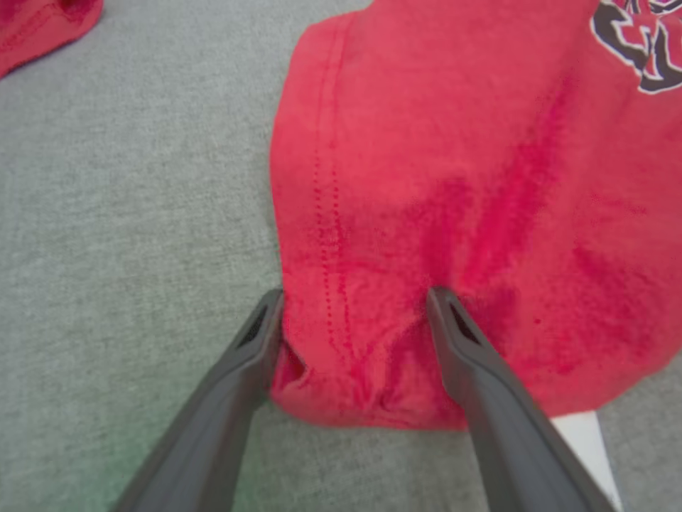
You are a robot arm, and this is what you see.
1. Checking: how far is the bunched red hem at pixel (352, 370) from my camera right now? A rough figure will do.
Approximately 9 cm.
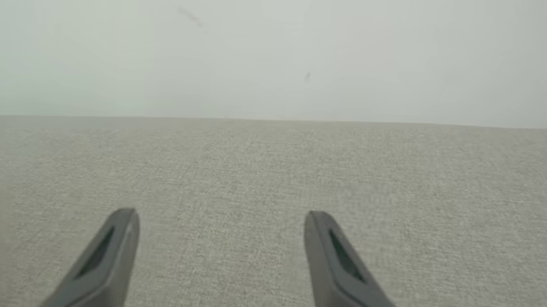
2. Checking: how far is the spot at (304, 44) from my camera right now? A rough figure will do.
Approximately 58 cm.
